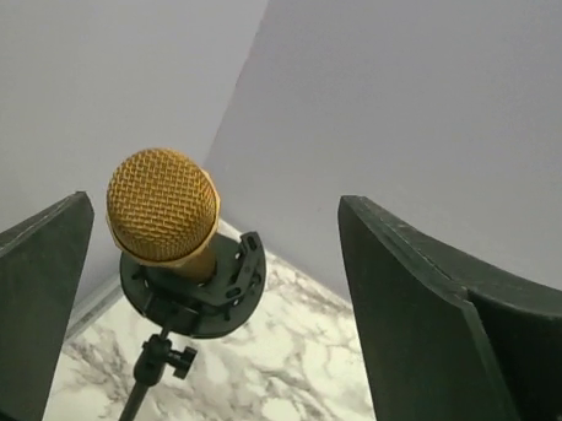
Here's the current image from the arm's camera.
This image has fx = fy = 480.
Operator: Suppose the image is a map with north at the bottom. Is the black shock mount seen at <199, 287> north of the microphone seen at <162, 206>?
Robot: yes
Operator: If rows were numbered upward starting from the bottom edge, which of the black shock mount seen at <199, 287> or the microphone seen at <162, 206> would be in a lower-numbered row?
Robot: the black shock mount
